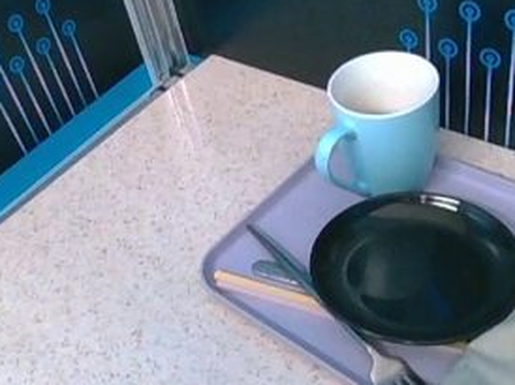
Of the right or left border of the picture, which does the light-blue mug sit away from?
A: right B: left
B
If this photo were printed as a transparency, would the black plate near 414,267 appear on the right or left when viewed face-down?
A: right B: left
B
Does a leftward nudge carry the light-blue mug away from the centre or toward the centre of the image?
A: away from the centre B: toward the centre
B
